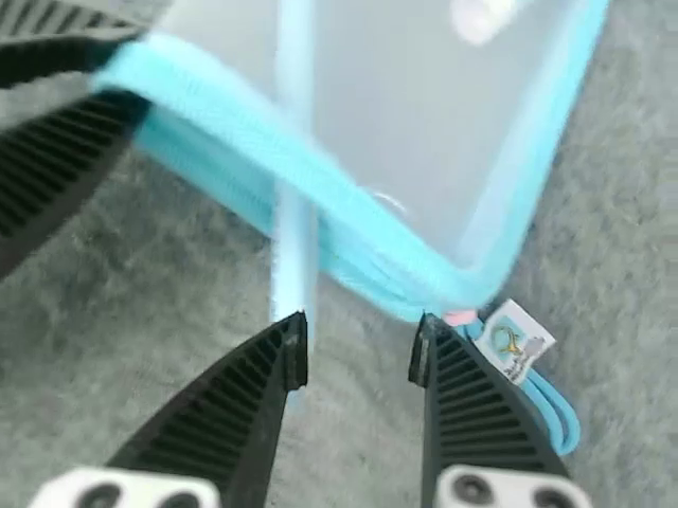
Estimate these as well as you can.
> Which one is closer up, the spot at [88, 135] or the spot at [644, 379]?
The nearer one is the spot at [88, 135].
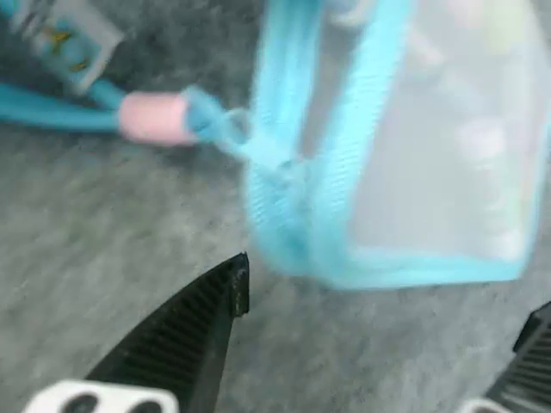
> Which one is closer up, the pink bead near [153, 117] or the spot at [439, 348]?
The nearer one is the pink bead near [153, 117].
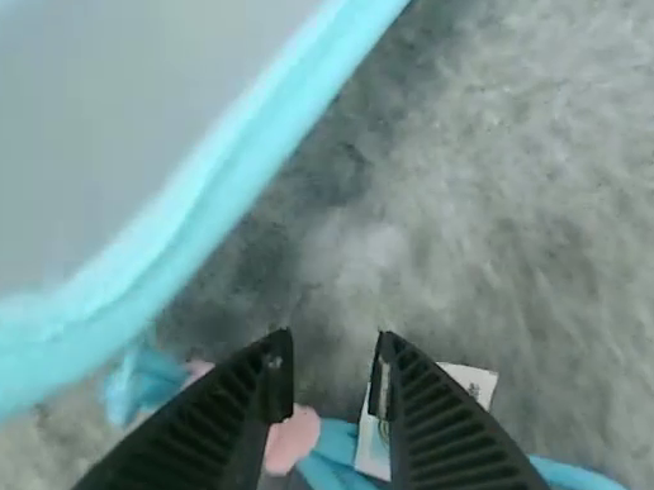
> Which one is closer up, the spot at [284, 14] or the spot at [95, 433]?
The nearer one is the spot at [95, 433].
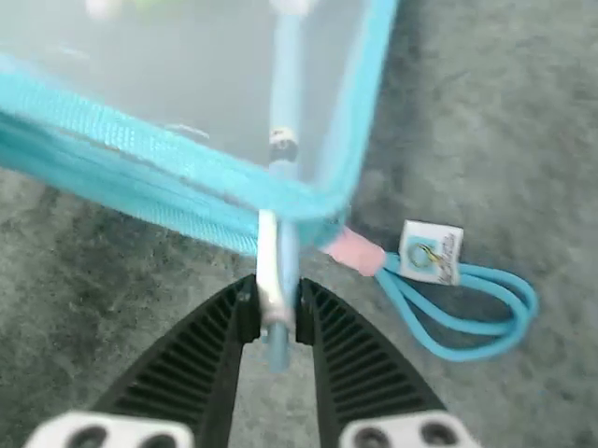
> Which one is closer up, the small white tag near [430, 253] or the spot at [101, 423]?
The nearer one is the spot at [101, 423].
